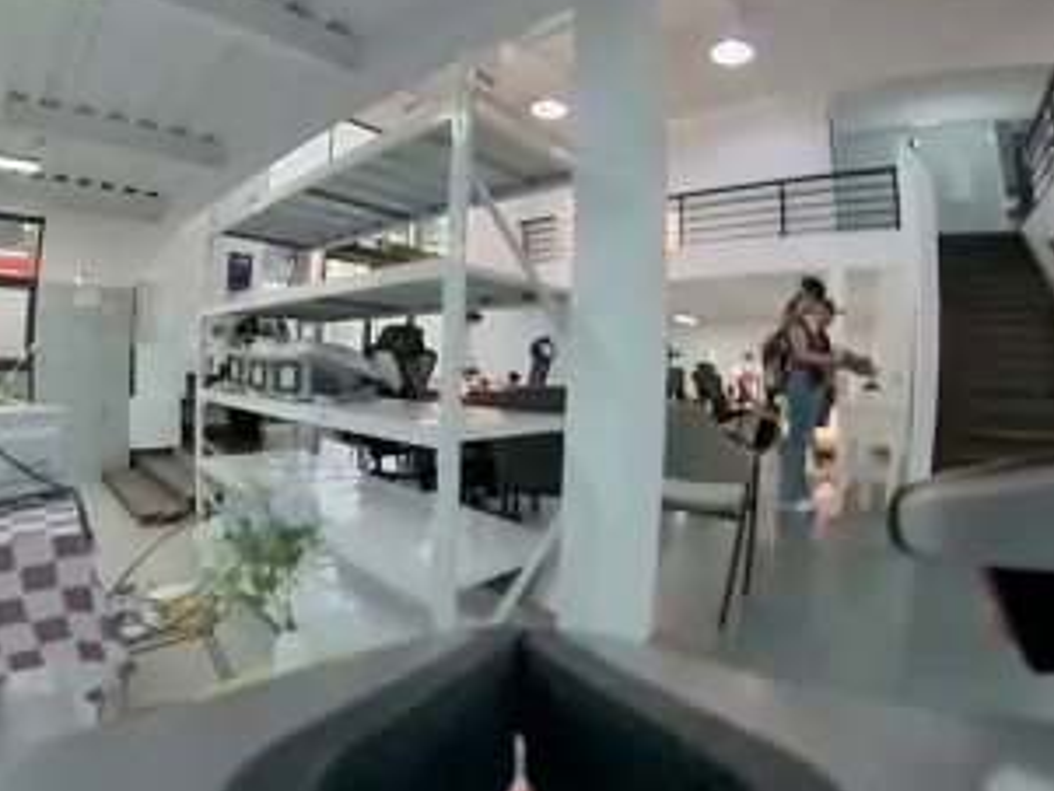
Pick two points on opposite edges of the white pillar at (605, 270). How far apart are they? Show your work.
Actual span: about 25.7 cm
Edges: (574, 270), (662, 272)
Span in pixels = sqrt((662 - 574)^2 + (272 - 270)^2) = 88 px
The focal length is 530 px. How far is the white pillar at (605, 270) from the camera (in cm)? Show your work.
Depth = focal length * actual span / span in pixels = 530 * 25.7 / 88 = 154.8 cm
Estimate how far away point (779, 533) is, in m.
2.769
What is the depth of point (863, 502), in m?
3.167
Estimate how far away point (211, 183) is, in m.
3.882
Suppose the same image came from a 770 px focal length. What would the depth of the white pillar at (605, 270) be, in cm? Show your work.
Depth = focal length * actual span / span in pixels = 770 * 25.7 / 88 = 224.9 cm
